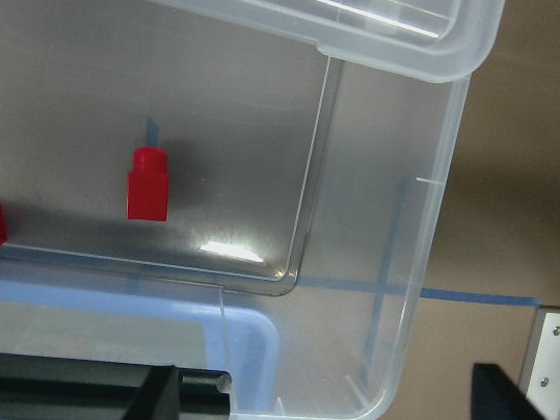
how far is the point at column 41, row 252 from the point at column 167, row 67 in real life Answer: Roughly 0.186 m.
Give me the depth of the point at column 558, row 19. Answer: Roughly 0.468 m.
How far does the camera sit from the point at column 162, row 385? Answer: Roughly 0.133 m.
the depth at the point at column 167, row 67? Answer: Roughly 0.400 m.
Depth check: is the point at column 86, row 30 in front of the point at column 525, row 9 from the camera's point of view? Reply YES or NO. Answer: YES.
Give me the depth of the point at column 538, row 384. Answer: Roughly 0.534 m.
